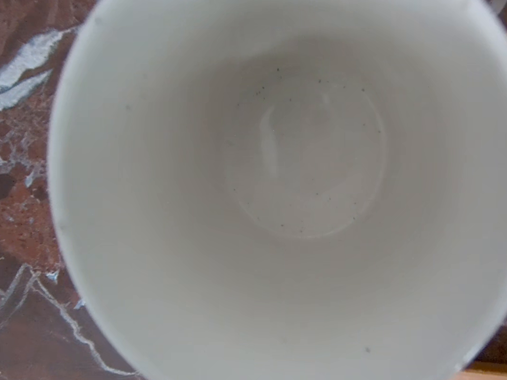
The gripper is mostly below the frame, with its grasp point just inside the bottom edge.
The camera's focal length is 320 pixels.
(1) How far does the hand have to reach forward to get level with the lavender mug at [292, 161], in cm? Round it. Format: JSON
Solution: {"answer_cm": 6}
